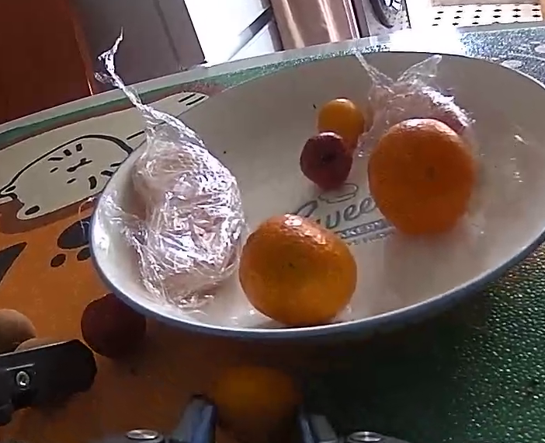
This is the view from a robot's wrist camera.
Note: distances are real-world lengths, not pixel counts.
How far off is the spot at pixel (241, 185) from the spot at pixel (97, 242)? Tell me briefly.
About 9.1 cm, straight-line.

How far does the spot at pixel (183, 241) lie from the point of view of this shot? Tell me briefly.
21.8 cm from the camera.

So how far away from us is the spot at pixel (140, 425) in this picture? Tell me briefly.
Somewhere near 19.1 cm.

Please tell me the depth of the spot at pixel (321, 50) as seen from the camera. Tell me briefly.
Estimated at 45.2 cm.

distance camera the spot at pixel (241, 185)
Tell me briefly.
About 29.0 cm from the camera.

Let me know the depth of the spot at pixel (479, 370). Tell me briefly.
Depth: 17.3 cm.

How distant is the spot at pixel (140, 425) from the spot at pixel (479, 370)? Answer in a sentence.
I'd say 11.7 cm.

